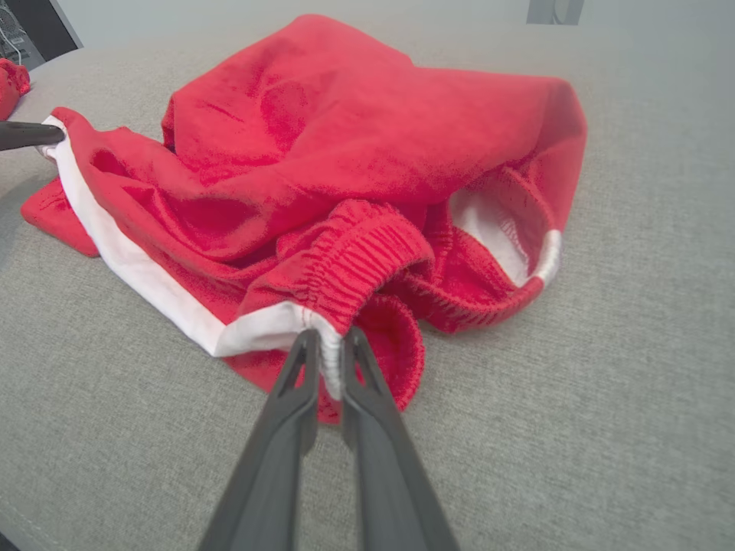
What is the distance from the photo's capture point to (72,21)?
2.640 feet

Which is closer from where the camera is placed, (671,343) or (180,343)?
(671,343)

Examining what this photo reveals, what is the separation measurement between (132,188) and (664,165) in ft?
0.888

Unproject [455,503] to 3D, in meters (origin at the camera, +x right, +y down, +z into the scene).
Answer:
(0.028, 0.074, 0.120)

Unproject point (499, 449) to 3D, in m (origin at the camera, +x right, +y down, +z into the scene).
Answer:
(0.045, 0.059, 0.129)

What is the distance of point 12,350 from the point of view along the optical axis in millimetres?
178

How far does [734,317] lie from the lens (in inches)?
6.02

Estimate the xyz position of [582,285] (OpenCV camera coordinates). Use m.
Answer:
(0.089, 0.005, 0.167)

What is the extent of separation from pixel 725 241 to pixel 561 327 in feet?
0.296

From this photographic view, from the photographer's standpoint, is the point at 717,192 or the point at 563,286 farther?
the point at 717,192

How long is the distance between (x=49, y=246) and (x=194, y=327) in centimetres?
15.7

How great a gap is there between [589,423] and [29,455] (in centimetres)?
22.5

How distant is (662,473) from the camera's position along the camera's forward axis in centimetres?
12.1

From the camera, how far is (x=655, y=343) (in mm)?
149

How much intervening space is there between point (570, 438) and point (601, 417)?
14 mm

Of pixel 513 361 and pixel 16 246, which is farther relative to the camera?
pixel 16 246

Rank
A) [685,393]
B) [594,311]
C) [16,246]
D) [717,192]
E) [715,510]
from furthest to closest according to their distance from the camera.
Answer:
[16,246] → [717,192] → [594,311] → [685,393] → [715,510]

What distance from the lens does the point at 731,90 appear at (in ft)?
0.812

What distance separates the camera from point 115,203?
0.552 ft

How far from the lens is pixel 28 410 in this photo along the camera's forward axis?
154mm

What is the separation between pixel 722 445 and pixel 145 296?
0.228 meters

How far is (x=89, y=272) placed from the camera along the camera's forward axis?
0.205 metres

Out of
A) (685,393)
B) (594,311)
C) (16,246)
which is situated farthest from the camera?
(16,246)
